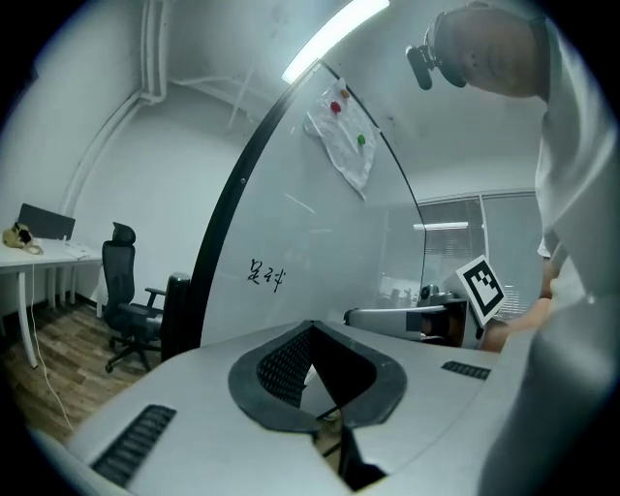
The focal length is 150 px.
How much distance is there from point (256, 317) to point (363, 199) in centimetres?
31.1

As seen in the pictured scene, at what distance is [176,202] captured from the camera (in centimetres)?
135.9

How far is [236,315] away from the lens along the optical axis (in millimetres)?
145

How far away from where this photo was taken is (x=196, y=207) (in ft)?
4.982

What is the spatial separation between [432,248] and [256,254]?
195.9 cm

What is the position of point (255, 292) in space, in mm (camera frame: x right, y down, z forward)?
(-65, 51, 161)

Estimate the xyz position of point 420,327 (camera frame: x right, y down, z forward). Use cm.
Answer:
(10.9, 7.9, 11.4)

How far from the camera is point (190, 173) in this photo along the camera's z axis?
1440 mm

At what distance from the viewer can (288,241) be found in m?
0.189

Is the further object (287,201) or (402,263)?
(402,263)

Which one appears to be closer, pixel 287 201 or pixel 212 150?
pixel 287 201

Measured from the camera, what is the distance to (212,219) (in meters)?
0.132

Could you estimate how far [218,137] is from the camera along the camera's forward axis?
1.621 m

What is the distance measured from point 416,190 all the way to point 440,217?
0.535 meters

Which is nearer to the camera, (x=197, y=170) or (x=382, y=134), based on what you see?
(x=382, y=134)

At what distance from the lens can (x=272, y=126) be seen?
0.537 ft

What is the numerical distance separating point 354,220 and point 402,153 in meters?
2.698

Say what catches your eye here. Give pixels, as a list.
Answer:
- office chair (122, 291)
- desk (40, 257)
